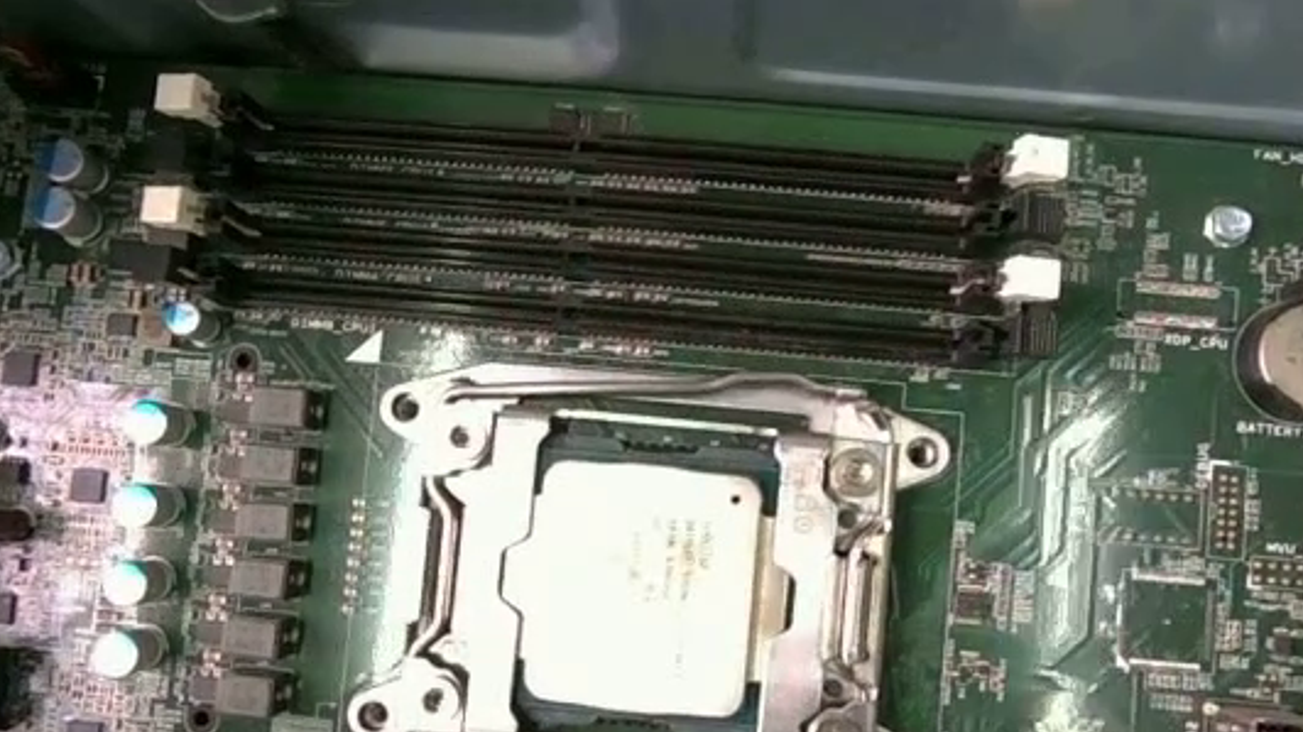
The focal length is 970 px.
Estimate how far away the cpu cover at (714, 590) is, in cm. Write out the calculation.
Actual size ≈ 8.2 cm
Edge pixels: (421, 570), (888, 603)
Apparent size = √((888 − 421)² + (603 − 570)²) = 468 px
Distance from the camera = focal length × actual size / apparent size = 970 × 8.2 / 468 = 17.0 cm
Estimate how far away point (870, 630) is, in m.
0.168
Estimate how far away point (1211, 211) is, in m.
0.176
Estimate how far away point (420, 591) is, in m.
0.170
